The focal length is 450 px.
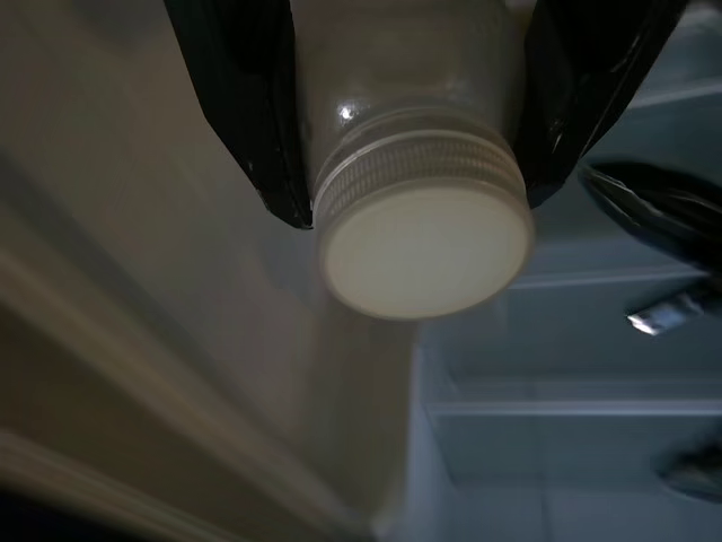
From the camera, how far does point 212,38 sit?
0.060 meters

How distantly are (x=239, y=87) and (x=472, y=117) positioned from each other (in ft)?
0.118

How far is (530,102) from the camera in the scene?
7.5cm

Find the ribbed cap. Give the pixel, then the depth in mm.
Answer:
[426,243], 69 mm

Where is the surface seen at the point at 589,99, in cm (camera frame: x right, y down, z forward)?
(3.4, -2.7, 6.7)

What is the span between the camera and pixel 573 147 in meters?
0.073

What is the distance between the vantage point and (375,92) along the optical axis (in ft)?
0.234

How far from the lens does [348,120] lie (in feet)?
0.240

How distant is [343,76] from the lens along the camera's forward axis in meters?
0.072

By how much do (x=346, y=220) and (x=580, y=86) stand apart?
40 millimetres

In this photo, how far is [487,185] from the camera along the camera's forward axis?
0.208 feet

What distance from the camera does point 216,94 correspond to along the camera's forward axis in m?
0.065

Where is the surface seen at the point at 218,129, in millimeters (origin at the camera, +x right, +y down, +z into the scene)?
(-22, -24, 69)

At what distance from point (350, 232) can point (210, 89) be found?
29 mm
